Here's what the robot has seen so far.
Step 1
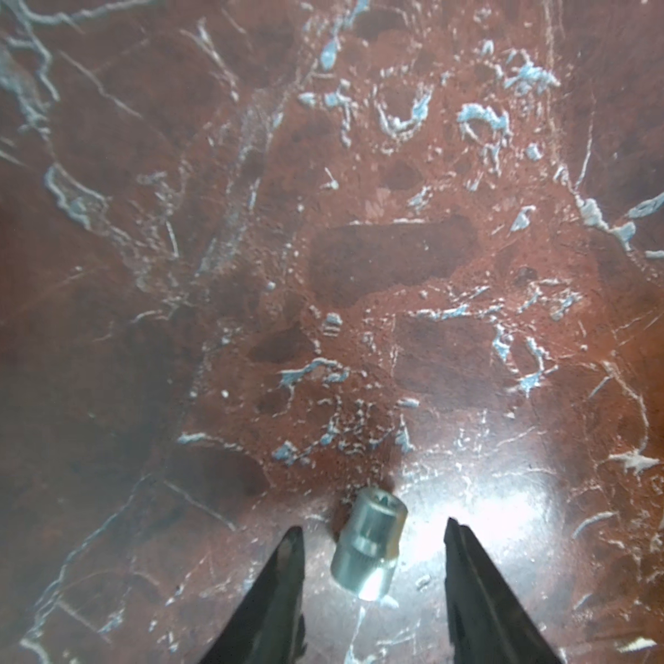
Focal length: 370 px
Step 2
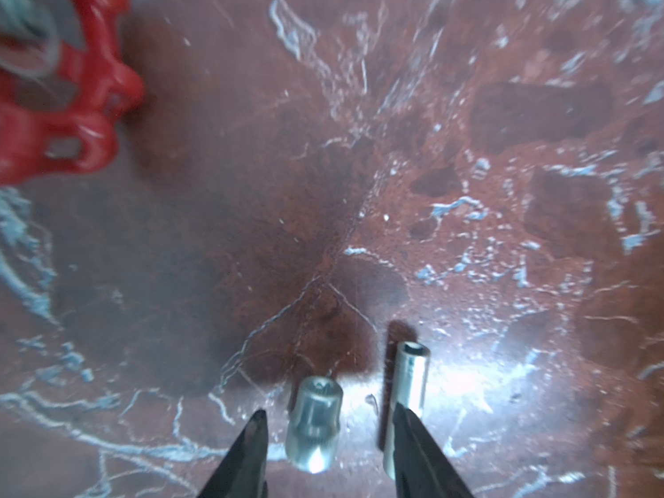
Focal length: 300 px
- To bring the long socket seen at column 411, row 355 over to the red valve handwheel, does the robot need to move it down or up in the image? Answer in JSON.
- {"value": "up"}
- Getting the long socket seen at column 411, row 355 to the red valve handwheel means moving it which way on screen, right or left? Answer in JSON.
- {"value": "left"}
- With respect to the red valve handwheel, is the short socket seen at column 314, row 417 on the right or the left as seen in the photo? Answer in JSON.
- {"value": "right"}
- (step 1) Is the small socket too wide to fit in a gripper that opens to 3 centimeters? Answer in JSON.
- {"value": false}
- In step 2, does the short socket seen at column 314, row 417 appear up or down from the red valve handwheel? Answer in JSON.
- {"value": "down"}
